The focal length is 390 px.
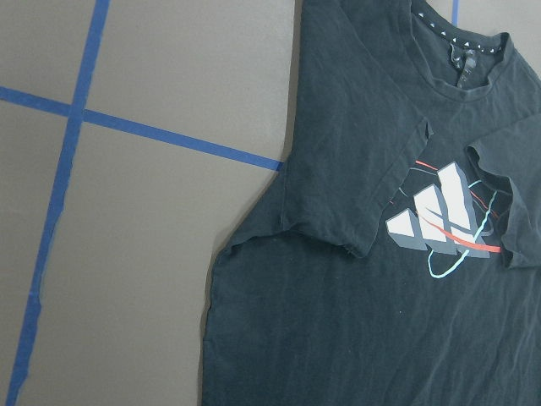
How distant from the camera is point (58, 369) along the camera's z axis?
28.5cm

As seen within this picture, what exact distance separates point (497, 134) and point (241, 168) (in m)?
0.374

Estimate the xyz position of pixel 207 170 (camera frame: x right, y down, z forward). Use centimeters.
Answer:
(-5.6, -3.1, 34.5)

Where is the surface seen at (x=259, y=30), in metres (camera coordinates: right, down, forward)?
(-0.011, -0.167, 0.377)

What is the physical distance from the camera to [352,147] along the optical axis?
0.415m

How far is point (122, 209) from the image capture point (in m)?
0.312

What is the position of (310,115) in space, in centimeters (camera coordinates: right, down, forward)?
(3.9, -8.9, 39.0)

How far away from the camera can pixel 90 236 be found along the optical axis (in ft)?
0.986

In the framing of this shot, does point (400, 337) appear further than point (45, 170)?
Yes

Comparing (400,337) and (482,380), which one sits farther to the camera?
(482,380)

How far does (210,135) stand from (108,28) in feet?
0.382

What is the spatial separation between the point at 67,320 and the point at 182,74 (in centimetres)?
21.7

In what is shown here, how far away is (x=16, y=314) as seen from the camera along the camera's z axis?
276mm

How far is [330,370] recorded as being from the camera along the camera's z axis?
382mm

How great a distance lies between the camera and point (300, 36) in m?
0.394

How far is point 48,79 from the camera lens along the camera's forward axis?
0.295 metres

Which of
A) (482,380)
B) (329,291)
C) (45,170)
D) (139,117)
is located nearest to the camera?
(45,170)

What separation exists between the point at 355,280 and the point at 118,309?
0.228 meters

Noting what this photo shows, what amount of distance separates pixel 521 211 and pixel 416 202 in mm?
163

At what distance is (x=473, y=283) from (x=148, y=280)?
1.271 feet

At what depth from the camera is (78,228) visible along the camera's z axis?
0.974 ft

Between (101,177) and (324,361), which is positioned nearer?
(101,177)

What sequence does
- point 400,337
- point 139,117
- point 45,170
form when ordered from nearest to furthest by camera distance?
point 45,170 < point 139,117 < point 400,337
